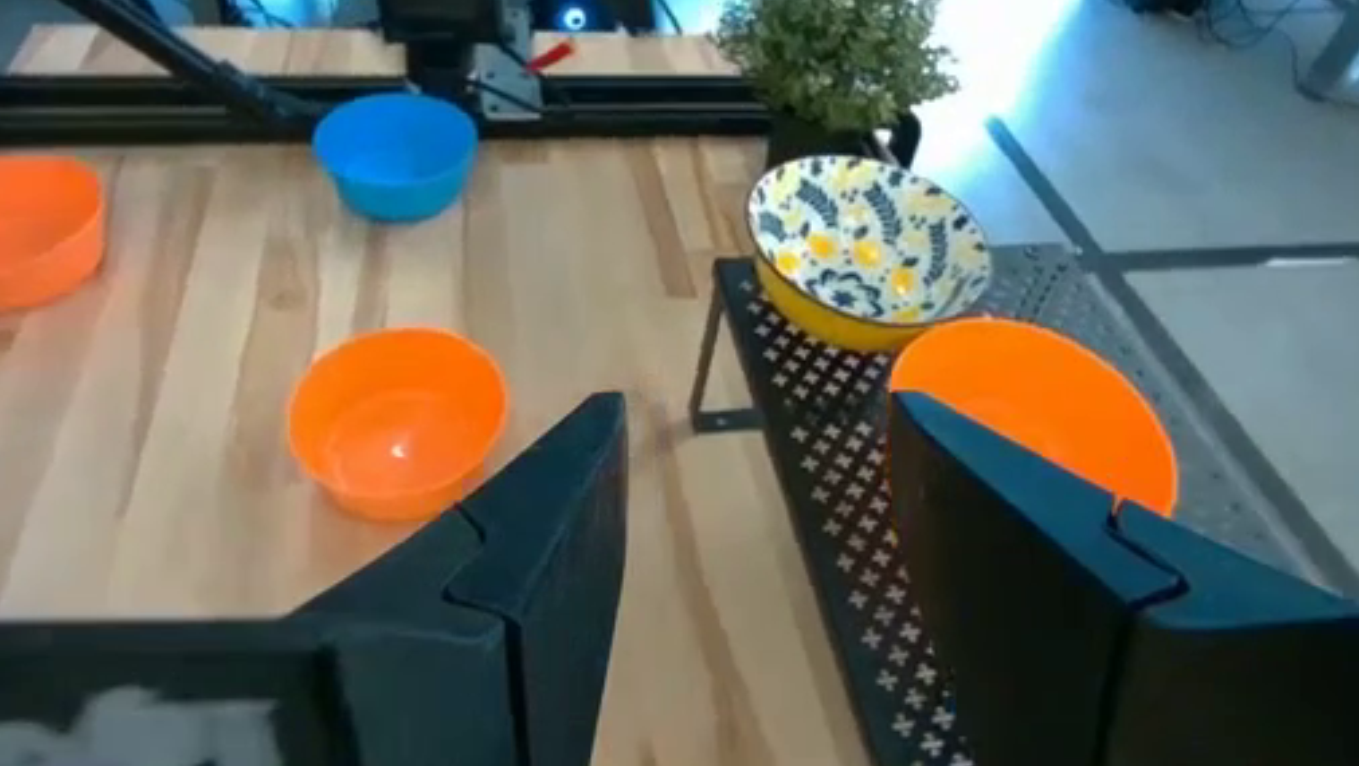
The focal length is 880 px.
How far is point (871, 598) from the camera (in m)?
0.345
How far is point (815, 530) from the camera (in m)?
0.364
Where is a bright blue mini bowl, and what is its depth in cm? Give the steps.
Position in the image: (396, 138)
Endpoints: (318, 158), (474, 158)
Apparent size = 474 − 318 = 156 px
Actual size ≈ 11.4 cm
Depth = focal length × actual size / apparent size = 880 × 11.4 / 156 = 64.3 cm
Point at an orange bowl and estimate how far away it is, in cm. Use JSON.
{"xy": [1011, 374], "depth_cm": 40.6}
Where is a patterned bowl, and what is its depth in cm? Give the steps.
Position in the image: (874, 251)
Endpoints: (758, 253), (987, 253)
Apparent size = 987 − 758 = 229 px
Actual size ≈ 11.1 cm
Depth = focal length × actual size / apparent size = 880 × 11.1 / 229 = 42.7 cm
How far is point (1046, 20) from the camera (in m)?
3.282
